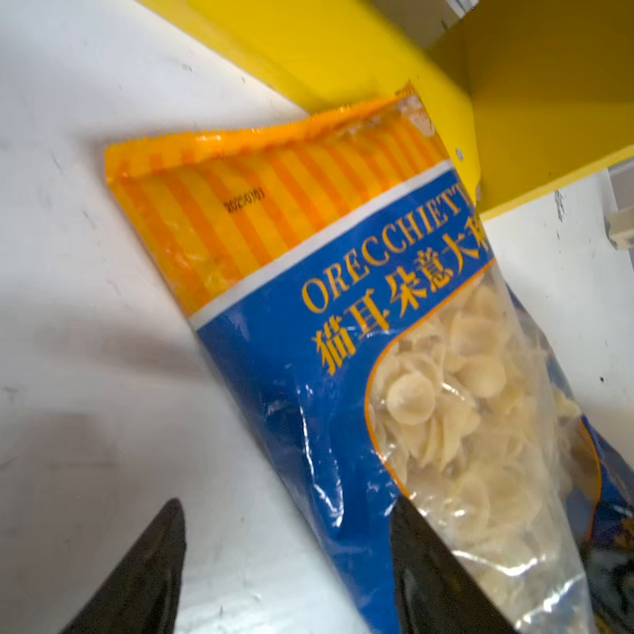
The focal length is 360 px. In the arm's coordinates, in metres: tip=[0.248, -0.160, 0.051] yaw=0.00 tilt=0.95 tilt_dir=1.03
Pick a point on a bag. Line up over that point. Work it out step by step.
Bag: at (310, 232)
Spot straight below the gripper: (218, 490)
Gap right in the image ~ 0.015 m
Gap up in the image ~ 0.085 m
Image right, in the arm's axes = (cos(yaw), sin(yaw)) = (cos(0.00), sin(0.00)) = (1.000, 0.000)
Image up, in the arm's axes = (-sin(yaw), cos(yaw)) = (0.000, 1.000)
Move = gap right * image right + gap up * image up = 0.015 * (1.000, 0.000) + 0.085 * (0.000, 1.000) = (0.015, 0.085) m
New position = tip + move = (0.248, -0.160) + (0.015, 0.085) = (0.263, -0.075) m
Distance to move = sqrt(0.015**2 + 0.085**2) = 0.086 m
Lined up before moving (within 0.02 m)? 0.086 >= 0.02, so no
